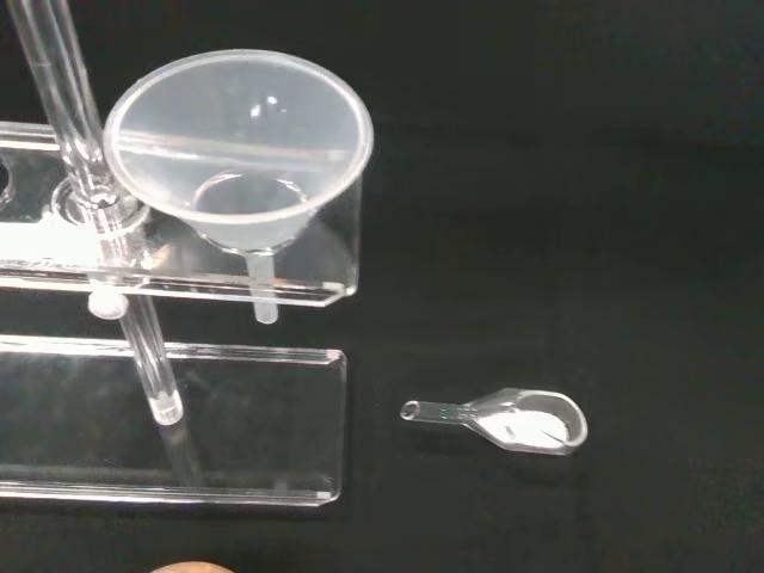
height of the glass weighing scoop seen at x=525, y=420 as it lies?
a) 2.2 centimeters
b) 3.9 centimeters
a

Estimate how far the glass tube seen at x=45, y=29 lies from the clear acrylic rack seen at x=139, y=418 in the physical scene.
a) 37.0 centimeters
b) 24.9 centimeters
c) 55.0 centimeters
b

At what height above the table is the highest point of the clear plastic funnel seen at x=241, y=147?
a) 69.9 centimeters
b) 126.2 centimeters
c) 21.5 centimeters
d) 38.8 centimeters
c

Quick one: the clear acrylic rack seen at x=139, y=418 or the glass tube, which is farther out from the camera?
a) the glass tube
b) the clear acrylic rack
b

